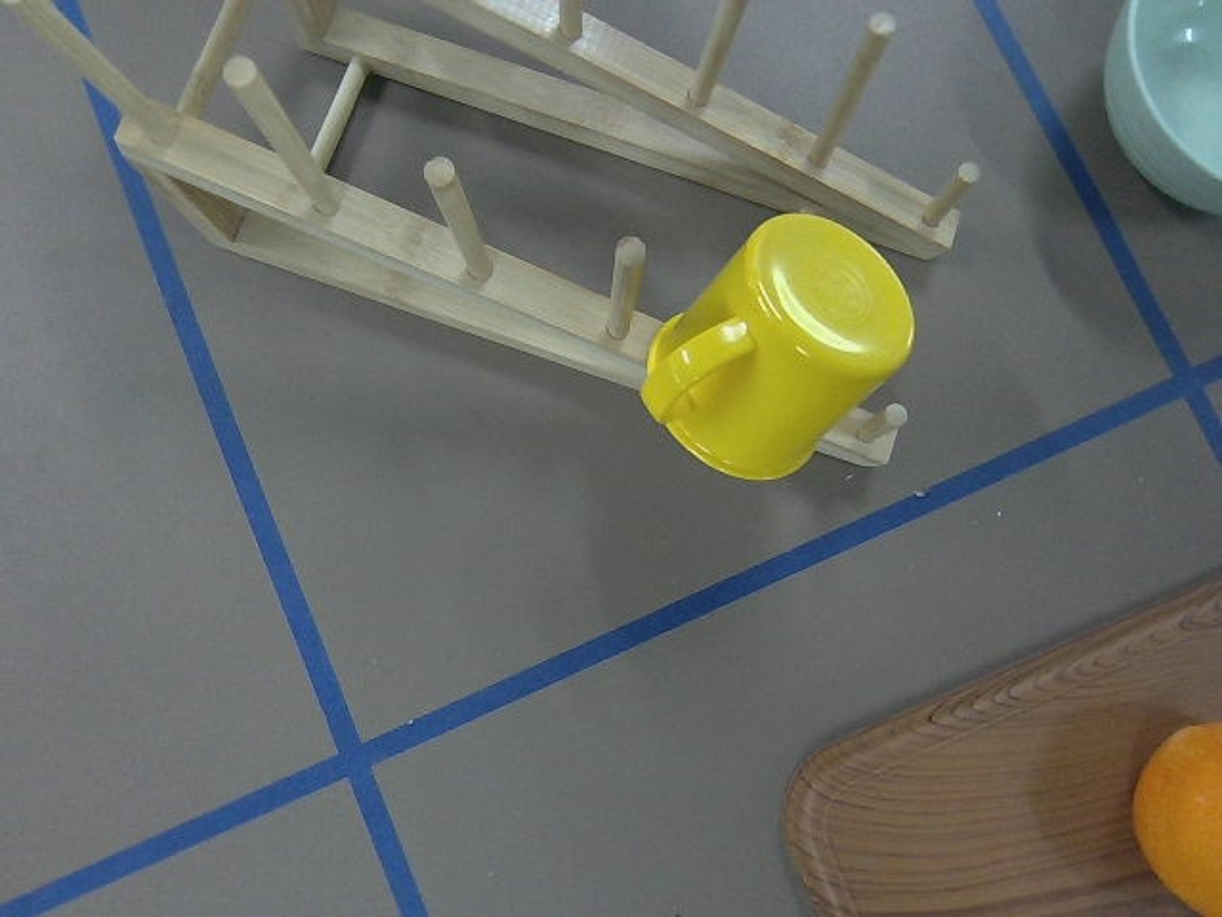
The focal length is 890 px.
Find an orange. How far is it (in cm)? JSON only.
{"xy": [1184, 814], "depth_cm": 31.8}
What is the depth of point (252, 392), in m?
0.39
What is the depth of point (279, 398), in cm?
38.5
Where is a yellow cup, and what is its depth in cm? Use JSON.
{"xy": [783, 344], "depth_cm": 27.8}
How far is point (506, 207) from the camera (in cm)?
40.0
